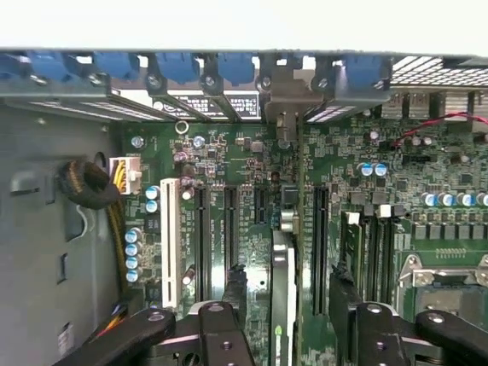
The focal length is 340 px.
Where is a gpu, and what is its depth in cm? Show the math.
Position in the image: (282, 262)
Opposite edges: (272, 301), (295, 301)
Span in the image = 295 − 272 = 23 px
True span ≈ 1.1 cm
Depth = focal length × true span / span in the image = 340 × 1.1 / 23 = 16.3 cm
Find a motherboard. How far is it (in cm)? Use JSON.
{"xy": [358, 199], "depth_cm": 23.1}
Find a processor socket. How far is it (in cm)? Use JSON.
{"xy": [448, 296], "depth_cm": 23.9}
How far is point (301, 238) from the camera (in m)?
0.177
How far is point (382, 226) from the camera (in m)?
0.234
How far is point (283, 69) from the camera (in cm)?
12.0
